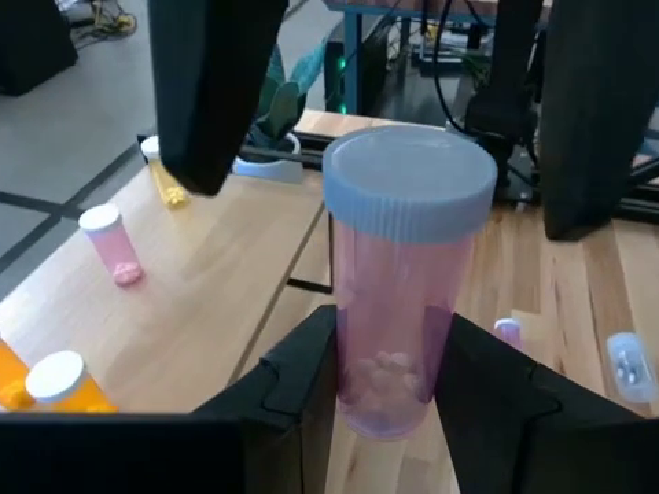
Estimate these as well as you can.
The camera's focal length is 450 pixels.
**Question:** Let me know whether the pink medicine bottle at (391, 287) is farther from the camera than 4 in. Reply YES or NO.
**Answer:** NO

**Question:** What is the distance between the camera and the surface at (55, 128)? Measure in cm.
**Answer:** ~259 cm

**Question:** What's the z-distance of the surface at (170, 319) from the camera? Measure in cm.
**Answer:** ~33 cm

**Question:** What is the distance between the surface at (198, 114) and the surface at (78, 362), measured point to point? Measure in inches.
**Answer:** ~8 in

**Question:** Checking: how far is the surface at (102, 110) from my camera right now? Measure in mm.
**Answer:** ~2727 mm

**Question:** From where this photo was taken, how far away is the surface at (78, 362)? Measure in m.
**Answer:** ~0.23 m

